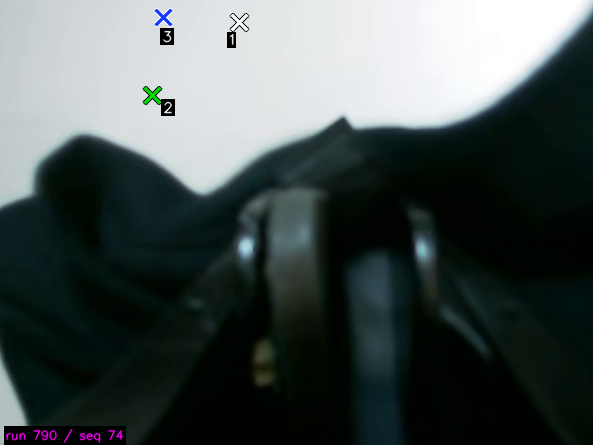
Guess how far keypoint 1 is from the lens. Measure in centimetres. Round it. 19
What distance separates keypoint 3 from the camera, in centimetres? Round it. 21
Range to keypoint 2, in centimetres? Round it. 20
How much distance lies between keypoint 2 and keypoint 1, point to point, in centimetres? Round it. 4
